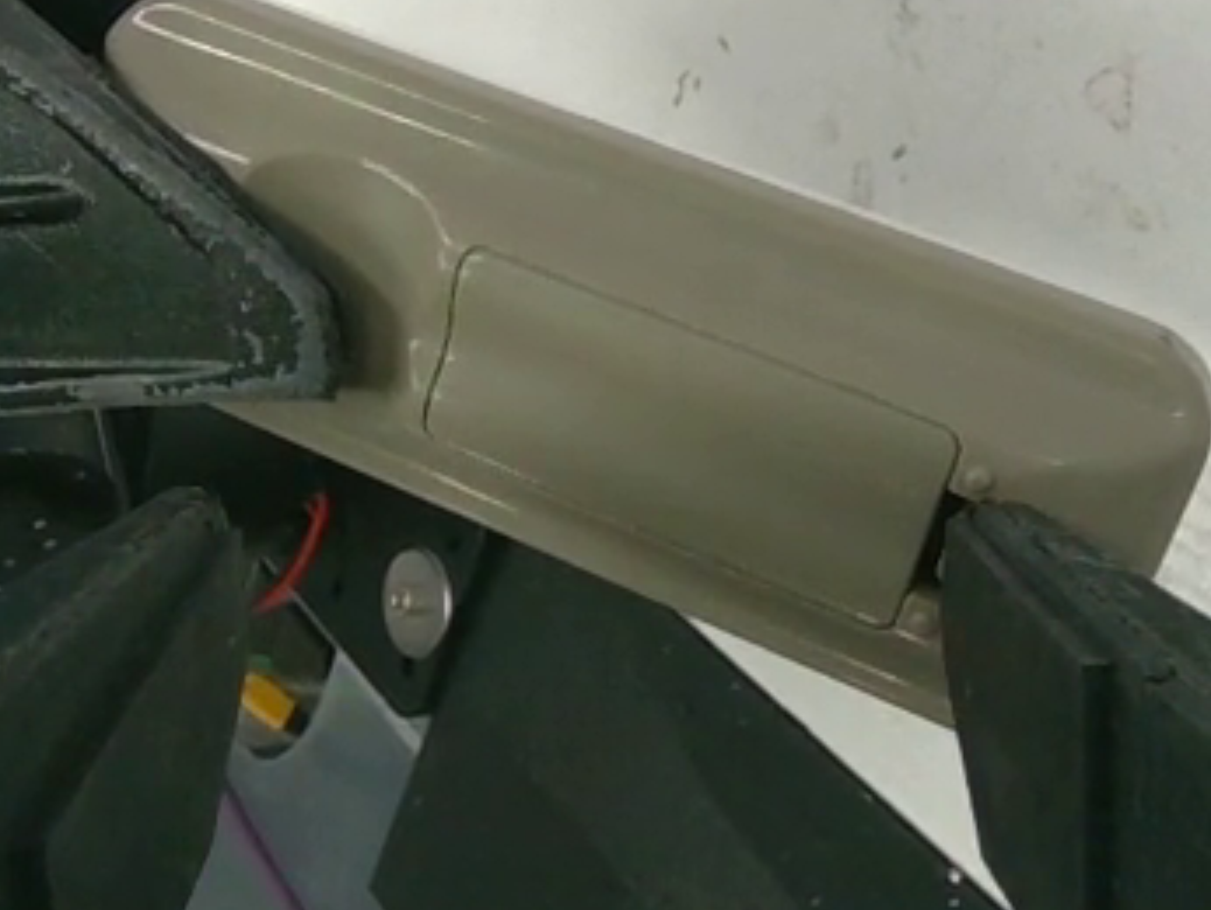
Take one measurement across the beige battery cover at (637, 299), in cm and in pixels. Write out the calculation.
Physical size ≈ 4.5 cm
Opposite edges: (545, 550), (690, 159)
Size in the image = √((690 − 545)² + (550 − 159)²) = 417 px
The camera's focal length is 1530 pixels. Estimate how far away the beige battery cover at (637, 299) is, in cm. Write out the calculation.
Distance from the camera = focal length × physical size / size in the image = 1530 × 4.5 / 417 = 16.5 cm
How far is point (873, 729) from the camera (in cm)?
31.5
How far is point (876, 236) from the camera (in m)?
0.153
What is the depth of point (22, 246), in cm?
17.5
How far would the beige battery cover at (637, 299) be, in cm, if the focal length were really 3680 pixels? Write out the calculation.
Distance from the camera = focal length × physical size / size in the image = 3680 × 4.5 / 417 = 39.7 cm
